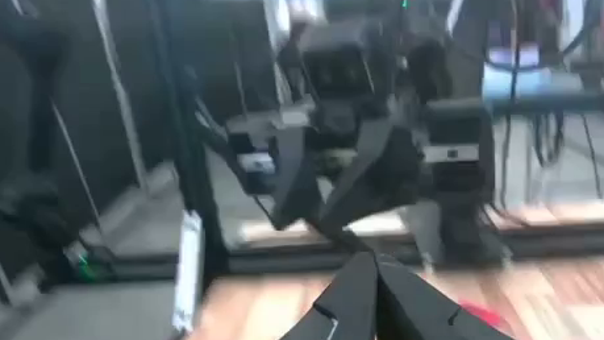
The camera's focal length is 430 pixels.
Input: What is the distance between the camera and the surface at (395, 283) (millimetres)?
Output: 84mm
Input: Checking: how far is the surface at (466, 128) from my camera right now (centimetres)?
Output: 25.0cm
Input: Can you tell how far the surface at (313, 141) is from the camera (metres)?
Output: 0.298m
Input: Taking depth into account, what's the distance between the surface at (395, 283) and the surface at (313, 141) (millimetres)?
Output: 218mm
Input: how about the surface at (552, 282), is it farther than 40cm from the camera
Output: yes
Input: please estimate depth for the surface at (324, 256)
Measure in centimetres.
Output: 61.6cm
